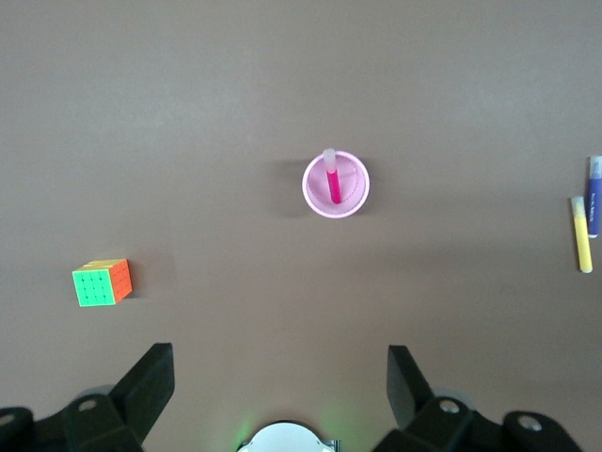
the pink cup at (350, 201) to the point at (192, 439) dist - 55.1 cm
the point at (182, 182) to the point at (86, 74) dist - 21.7 cm
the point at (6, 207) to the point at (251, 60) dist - 47.7 cm
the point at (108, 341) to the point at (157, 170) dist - 32.7 cm
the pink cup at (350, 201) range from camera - 54.6 cm
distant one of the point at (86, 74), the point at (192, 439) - the point at (192, 439)
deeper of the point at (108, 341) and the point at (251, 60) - the point at (108, 341)
